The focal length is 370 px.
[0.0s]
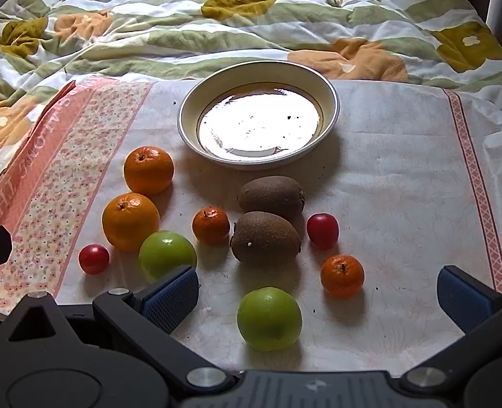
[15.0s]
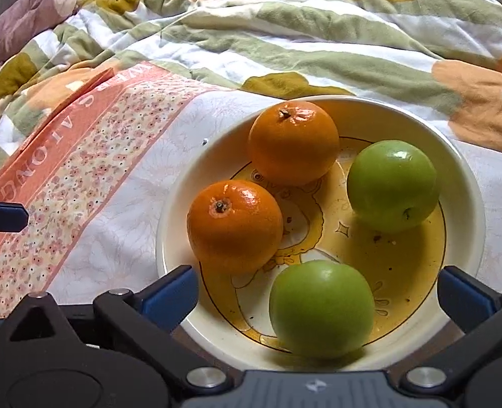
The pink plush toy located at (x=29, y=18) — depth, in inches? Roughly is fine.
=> 36
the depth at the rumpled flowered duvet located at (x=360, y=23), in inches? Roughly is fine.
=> 26
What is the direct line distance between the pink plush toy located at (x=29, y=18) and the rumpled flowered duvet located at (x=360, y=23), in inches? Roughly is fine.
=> 39
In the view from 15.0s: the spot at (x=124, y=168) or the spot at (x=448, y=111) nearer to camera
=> spot at (x=124, y=168)
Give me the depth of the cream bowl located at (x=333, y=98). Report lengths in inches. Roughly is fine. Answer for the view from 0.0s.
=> 18
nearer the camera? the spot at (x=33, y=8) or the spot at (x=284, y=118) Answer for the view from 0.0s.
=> spot at (x=284, y=118)
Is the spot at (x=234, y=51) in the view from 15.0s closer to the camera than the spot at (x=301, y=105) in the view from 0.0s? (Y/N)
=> N
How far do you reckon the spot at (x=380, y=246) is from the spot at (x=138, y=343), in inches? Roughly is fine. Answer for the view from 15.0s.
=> 7
